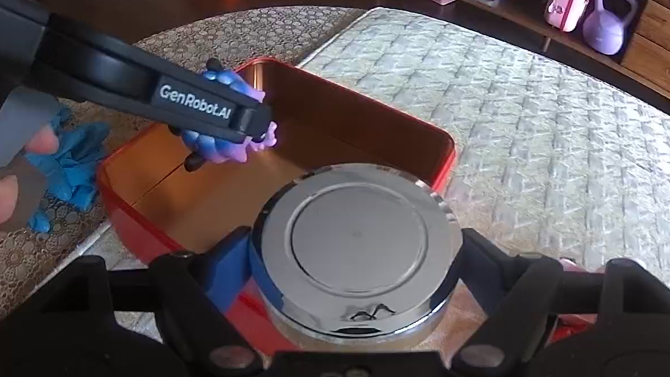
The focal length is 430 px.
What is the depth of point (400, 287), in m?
0.100
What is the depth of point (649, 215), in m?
0.345
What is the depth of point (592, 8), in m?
1.413
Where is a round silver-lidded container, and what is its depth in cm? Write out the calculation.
Location: (356, 246)
Opposite edges: (251, 257), (455, 257)
Size in pixels = 455 - 251 = 204 px
Actual size ~ 5.4 cm
Distance from the camera = focal length * actual size / size in pixels = 430 * 5.4 / 204 = 11.4 cm
